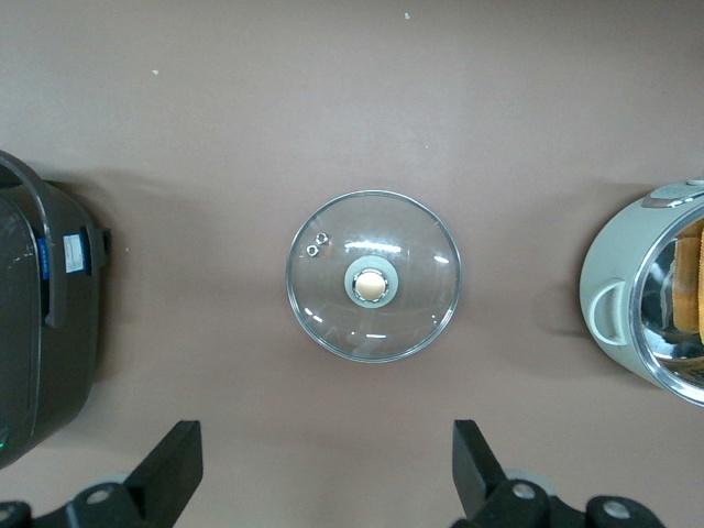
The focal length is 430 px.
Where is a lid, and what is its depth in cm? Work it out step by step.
Location: (375, 270)
Edge pixels: (313, 215), (434, 336)
Size in the image = sqrt((434 - 313)**2 + (336 - 215)**2) = 171 px
Actual size ~ 23.7 cm
Distance from the camera = focal length * actual size / size in the image = 430 * 23.7 / 171 = 59.6 cm
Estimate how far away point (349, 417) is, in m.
0.621
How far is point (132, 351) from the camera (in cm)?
62.4
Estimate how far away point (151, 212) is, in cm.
59.2
